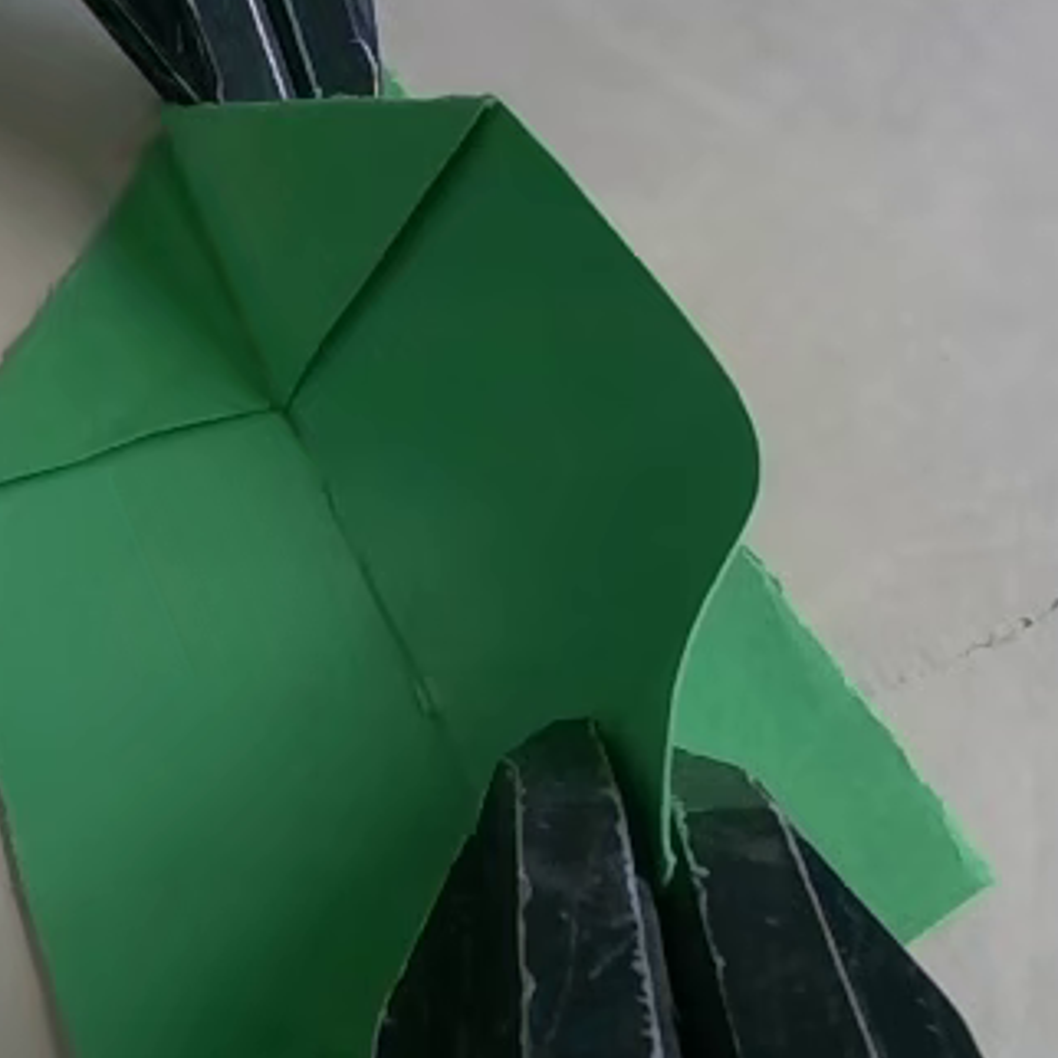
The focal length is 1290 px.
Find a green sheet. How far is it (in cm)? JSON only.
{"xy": [349, 484], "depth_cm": 12.6}
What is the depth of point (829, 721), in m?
0.111
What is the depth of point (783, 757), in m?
0.109
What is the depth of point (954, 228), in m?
0.141
